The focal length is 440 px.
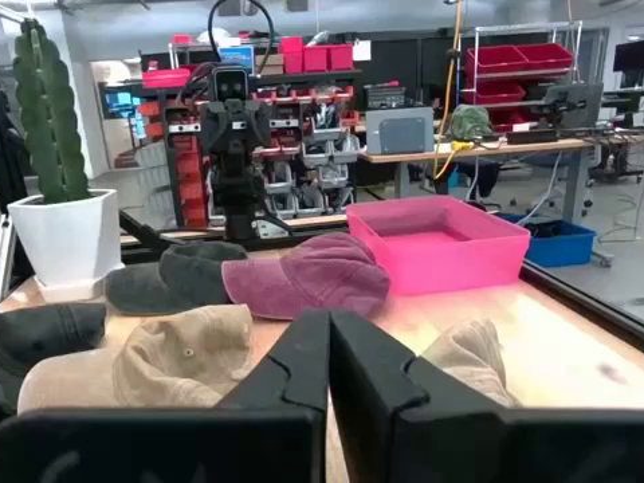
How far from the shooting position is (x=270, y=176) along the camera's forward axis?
235.5 centimetres

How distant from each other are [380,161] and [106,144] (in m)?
3.330

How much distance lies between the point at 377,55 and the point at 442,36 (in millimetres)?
677

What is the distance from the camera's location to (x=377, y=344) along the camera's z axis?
82mm

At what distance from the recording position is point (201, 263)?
542 mm

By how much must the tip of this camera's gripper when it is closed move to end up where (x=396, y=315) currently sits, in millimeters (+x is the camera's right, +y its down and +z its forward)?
(84, 67, 405)

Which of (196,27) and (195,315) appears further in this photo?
(196,27)

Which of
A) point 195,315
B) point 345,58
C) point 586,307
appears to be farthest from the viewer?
point 345,58

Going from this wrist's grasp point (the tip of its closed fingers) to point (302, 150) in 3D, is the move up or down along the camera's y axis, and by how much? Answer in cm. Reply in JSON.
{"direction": "up", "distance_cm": 49.1}

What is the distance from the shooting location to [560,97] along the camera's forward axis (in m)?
3.149

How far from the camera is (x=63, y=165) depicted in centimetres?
55.4

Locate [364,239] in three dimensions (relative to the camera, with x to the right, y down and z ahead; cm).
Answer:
(6.0, -0.3, 64.1)

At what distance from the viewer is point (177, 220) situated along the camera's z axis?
8.329ft

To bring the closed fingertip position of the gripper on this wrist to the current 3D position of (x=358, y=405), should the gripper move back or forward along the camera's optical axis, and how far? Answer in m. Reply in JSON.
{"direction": "back", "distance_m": 0.032}

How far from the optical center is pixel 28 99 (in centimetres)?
52.4

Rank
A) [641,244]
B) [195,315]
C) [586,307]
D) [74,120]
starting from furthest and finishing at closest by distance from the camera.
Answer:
[641,244], [74,120], [586,307], [195,315]

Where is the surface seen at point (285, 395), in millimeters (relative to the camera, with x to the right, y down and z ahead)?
(-5, 22, 61)

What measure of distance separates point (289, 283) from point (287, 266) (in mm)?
29

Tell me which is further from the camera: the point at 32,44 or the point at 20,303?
the point at 20,303

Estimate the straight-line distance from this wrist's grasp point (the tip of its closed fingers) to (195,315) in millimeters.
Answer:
321

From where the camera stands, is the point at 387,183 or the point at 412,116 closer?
the point at 412,116

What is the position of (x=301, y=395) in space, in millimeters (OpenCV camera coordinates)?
(-3, 22, 62)

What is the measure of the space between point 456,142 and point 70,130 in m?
2.252

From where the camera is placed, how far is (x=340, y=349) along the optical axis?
0.286ft

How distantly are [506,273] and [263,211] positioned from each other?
0.407 metres

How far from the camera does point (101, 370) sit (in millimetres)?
342

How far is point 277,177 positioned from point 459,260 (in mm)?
1881
